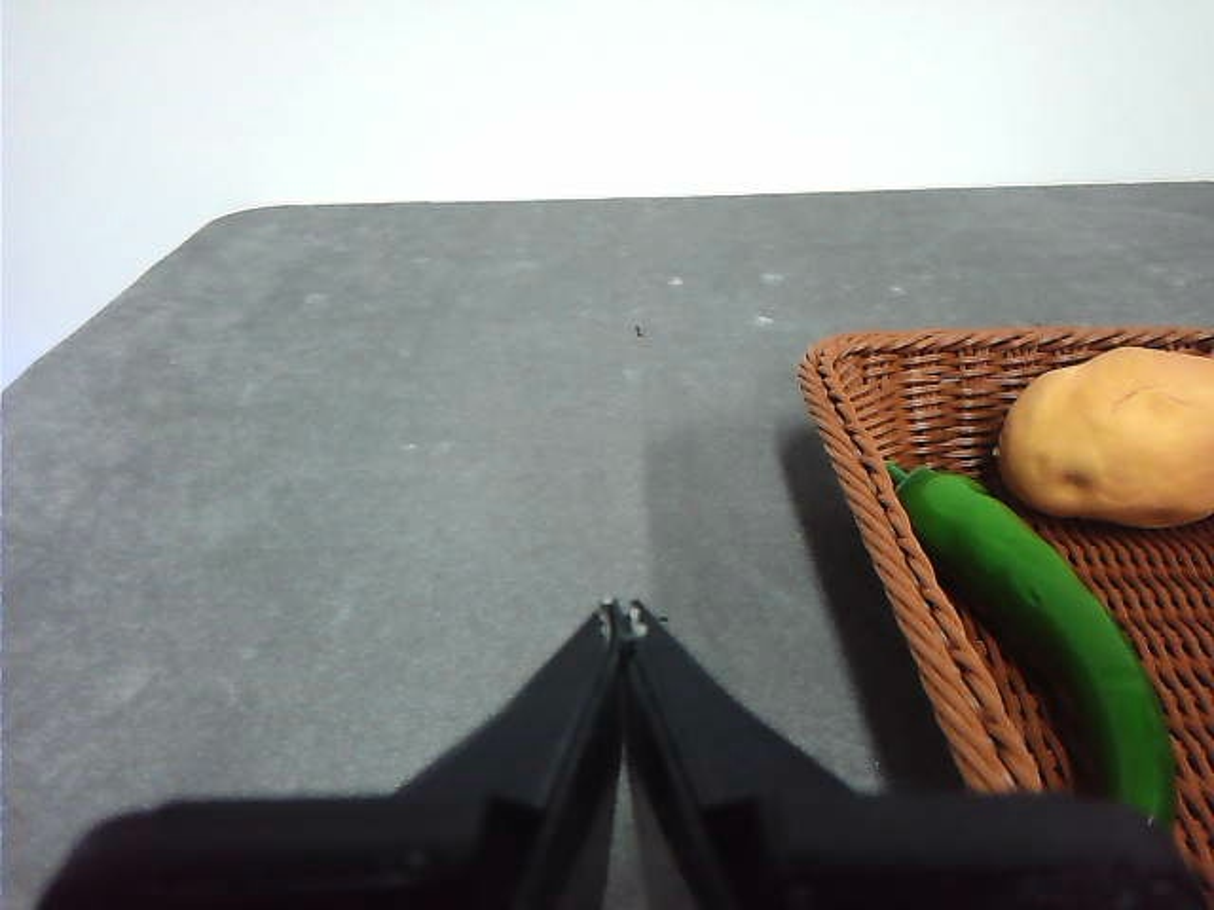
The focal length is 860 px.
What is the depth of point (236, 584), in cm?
32.7
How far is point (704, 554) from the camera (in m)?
0.339
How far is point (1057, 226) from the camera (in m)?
0.668
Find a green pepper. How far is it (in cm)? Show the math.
Position in the image: (1027, 592)
Endpoints: (934, 471), (1173, 793)
Size in pixels = sqrt((1173 - 934)^2 + (793 - 471)^2) = 401 px
Actual size: about 12.3 cm
Depth = focal length * actual size / size in pixels = 860 * 12.3 / 401 = 26.4 cm
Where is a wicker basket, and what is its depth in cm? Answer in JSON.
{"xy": [907, 397], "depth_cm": 36.2}
